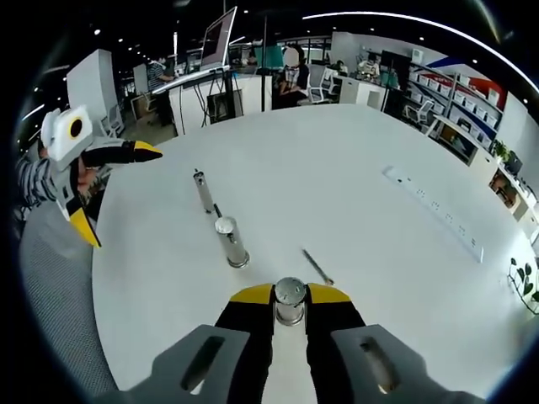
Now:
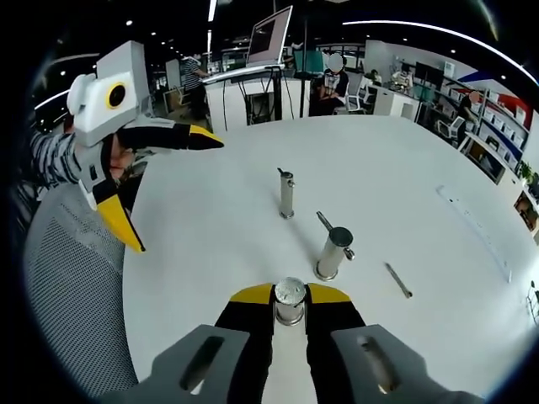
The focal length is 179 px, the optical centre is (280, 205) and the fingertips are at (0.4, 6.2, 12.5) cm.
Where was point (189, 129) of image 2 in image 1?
[134, 145]
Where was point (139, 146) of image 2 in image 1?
[98, 164]
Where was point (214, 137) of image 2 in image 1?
[154, 149]
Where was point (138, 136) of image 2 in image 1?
[96, 156]
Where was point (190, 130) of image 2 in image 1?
[135, 146]
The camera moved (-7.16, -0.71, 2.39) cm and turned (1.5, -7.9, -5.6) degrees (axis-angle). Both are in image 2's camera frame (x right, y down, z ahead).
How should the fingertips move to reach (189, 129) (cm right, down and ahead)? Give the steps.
In image 1: (134, 145)
Lens distortion: too large to triangulate
Estimated depth ≈ 17.8 cm
Right of the camera ≈ -10.8 cm
Down from the camera ≈ -9.1 cm
From the fingertips = (right, down, depth) − fingertips = (-10.8, -9.1, 17.8) − (0.4, 6.2, 12.5) = (-11.2, -15.3, 5.3) cm
Between the fingers? no
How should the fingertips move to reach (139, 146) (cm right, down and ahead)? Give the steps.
In image 1: (98, 164)
Lens distortion: too large to triangulate
Estimated depth ≈ 15.3 cm
Right of the camera ≈ -16.7 cm
Down from the camera ≈ -7.1 cm
From the fingertips = (right, down, depth) − fingertips = (-16.7, -7.1, 15.3) − (0.4, 6.2, 12.5) = (-17.1, -13.3, 2.8) cm
Between the fingers? no
